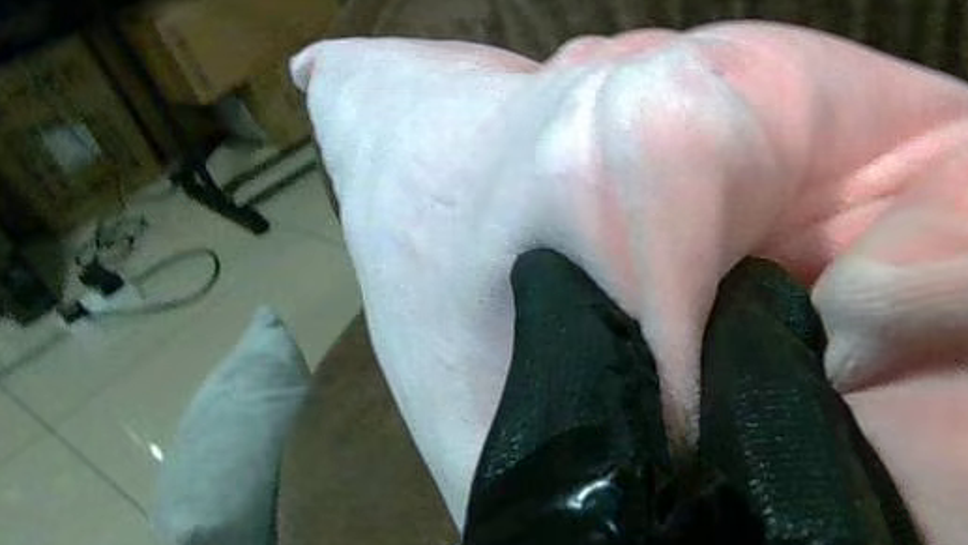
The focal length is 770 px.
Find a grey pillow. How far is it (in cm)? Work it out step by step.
Pixel: (218, 478)
Edges: (163, 462), (276, 482)
Span in the image = √((276 − 163)² + (482 − 462)²) = 115 px
Actual span ≈ 9.6 cm
Depth = focal length × actual span ÷ span in the image = 770 × 9.6 ÷ 115 = 64.3 cm
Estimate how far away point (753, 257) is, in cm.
8.5
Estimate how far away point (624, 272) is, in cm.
7.7
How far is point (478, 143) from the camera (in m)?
0.129
